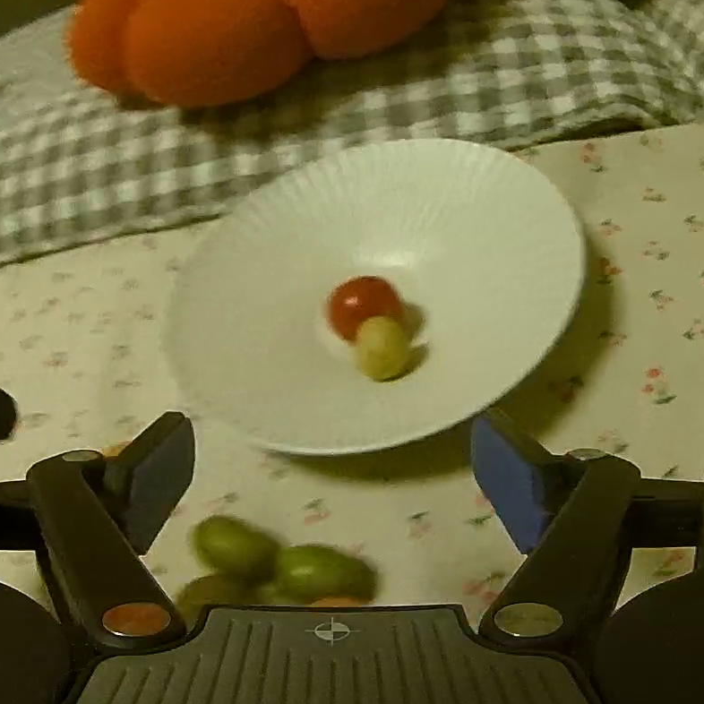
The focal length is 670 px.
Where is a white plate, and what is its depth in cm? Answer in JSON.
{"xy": [465, 228], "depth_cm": 35.9}
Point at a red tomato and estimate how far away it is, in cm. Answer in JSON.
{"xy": [365, 296], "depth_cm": 32.5}
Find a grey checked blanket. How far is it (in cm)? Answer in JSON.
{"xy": [529, 58], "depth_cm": 42.6}
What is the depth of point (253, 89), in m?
0.436
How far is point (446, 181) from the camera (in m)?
0.375
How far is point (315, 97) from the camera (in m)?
0.461
